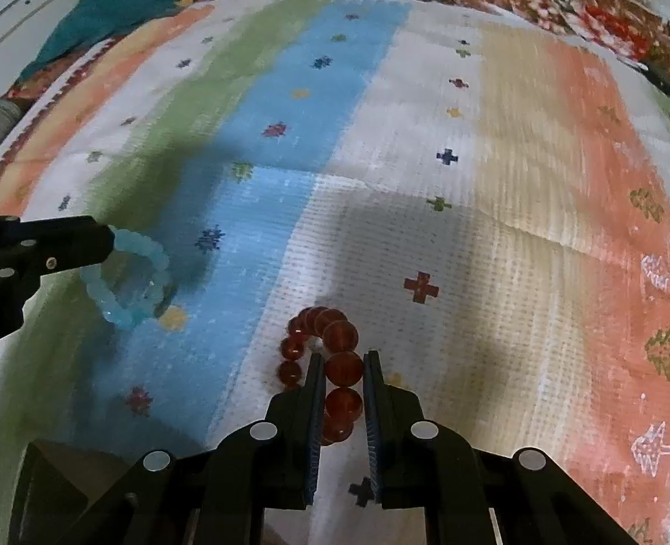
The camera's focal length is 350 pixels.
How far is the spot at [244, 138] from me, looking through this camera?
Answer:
approximately 271mm
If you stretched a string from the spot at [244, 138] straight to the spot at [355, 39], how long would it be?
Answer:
approximately 197mm
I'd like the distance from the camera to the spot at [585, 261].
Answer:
approximately 190mm
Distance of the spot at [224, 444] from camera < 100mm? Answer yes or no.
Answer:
yes
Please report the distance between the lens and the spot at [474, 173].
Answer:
approximately 230mm
